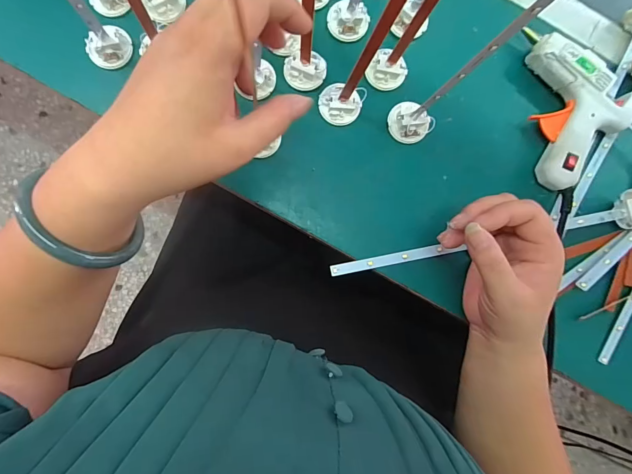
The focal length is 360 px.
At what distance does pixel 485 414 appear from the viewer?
0.327m

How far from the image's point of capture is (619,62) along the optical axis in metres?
0.381

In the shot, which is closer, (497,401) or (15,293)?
(15,293)

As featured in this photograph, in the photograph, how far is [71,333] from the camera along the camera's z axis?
0.250 metres

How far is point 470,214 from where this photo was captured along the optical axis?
29.1cm

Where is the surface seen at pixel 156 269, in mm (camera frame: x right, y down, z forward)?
(-217, 43, 466)

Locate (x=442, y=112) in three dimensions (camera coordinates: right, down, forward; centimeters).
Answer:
(11.8, -11.9, 35.4)

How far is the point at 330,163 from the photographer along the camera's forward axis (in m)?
0.339

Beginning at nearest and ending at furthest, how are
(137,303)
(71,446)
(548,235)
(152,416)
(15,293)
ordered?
(71,446) < (152,416) < (15,293) < (548,235) < (137,303)

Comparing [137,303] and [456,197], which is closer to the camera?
[456,197]

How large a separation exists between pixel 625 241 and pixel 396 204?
21.6 centimetres

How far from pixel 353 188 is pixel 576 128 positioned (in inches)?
8.24

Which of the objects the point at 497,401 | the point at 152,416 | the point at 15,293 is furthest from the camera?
the point at 497,401

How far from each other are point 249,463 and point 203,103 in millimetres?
169

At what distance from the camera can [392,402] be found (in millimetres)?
239

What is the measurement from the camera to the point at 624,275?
37.5 centimetres

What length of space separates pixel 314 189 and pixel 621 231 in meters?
0.287

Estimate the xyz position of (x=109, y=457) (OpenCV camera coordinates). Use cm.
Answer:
(-8.6, 9.2, 14.1)

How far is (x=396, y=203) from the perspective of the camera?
0.344 m

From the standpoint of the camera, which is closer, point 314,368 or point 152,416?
point 152,416

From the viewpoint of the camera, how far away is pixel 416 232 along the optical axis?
0.344 meters

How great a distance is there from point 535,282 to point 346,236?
148 millimetres

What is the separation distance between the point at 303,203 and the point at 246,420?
202 mm
